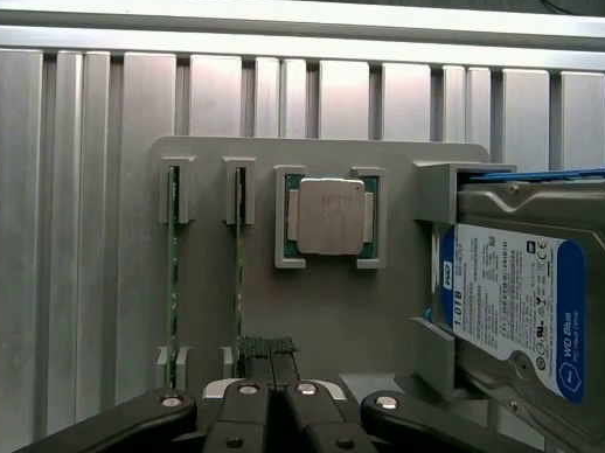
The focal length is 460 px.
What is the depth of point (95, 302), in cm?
27.3
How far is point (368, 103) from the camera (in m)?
0.287
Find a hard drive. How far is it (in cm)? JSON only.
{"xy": [527, 277], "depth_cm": 19.0}
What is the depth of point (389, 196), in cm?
27.9
